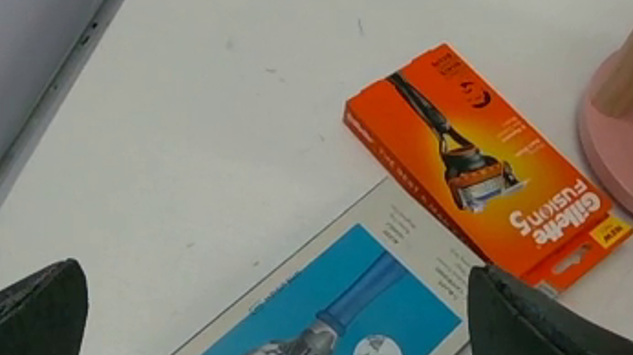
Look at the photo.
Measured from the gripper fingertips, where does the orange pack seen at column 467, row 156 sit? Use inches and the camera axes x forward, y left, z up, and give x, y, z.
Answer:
(13.9, -4.7, 1.7)
